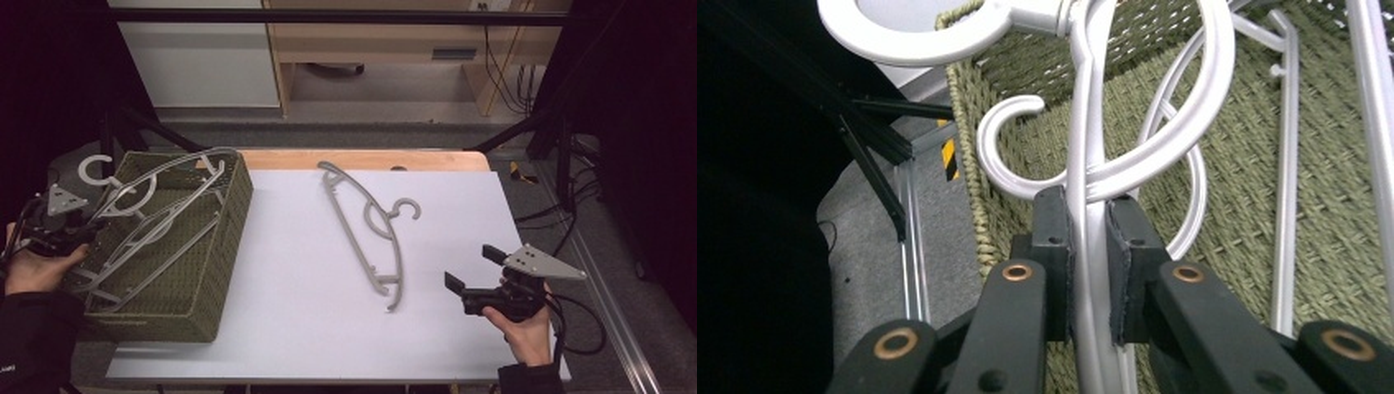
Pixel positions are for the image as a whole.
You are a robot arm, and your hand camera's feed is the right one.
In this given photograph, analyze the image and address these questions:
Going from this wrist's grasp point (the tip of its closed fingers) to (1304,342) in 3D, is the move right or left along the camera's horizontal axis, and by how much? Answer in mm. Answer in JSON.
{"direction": "right", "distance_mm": 32}

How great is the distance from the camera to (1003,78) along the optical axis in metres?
0.30

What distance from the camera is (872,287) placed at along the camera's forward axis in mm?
1096

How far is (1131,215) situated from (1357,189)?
201mm

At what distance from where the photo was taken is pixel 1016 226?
19.8cm

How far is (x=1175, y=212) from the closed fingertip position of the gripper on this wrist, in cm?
15.2

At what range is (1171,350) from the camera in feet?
0.23

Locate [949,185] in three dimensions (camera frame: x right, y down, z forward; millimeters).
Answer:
(-319, -41, 1176)

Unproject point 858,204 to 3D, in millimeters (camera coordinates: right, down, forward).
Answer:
(-683, 27, 1297)

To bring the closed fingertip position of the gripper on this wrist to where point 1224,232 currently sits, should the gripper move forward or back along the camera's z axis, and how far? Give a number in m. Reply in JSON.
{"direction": "forward", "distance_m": 0.112}

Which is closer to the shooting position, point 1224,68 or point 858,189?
point 1224,68

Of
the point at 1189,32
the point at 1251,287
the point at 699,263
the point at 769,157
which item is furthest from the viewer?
the point at 769,157

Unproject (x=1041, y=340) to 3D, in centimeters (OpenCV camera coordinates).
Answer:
(-0.1, 2.2, 5.5)

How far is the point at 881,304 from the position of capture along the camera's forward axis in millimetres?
1055

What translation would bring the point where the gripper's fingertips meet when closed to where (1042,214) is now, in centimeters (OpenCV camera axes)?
(-1.0, -0.3, -2.2)

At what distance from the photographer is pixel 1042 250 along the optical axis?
0.08 metres

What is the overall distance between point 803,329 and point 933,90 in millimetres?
950

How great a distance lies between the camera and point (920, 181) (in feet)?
4.03

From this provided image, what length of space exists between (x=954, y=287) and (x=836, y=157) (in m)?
0.63

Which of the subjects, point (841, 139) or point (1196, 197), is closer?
point (1196, 197)

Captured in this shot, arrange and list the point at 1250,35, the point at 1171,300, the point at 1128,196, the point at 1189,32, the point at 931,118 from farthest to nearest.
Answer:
the point at 931,118 > the point at 1189,32 > the point at 1250,35 > the point at 1128,196 > the point at 1171,300

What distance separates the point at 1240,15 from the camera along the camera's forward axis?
287 millimetres

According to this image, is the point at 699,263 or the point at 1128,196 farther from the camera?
the point at 699,263

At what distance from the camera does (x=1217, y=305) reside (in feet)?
0.21

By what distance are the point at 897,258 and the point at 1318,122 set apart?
3.672 ft

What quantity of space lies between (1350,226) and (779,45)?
44.76 inches

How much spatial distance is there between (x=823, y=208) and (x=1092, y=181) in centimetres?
150.1
